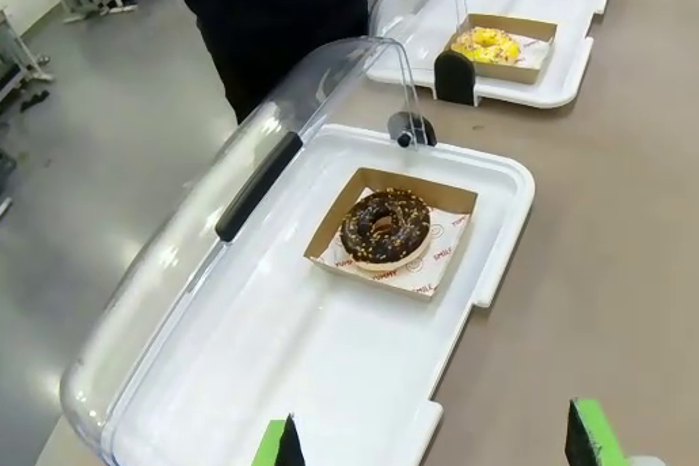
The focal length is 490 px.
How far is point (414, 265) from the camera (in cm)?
49.2
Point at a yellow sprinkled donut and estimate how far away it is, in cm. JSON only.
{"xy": [481, 45], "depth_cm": 64.7}
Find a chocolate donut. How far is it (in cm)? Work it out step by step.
Pixel: (387, 226)
Edge pixels: (341, 229), (429, 229)
Size in the image = 429 - 341 = 88 px
Real size: about 9.1 cm
Distance from the camera = focal length * real size / size in the image = 490 * 9.1 / 88 = 50.7 cm
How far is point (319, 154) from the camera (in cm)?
59.5
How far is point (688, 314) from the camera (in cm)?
43.4
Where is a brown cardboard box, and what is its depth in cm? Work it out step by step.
Pixel: (417, 280)
Edge pixels: (328, 210), (457, 248)
Size in the image = sqrt((457 - 328)^2 + (248 - 210)^2) = 134 px
Real size: about 14.4 cm
Distance from the camera = focal length * real size / size in the image = 490 * 14.4 / 134 = 52.7 cm
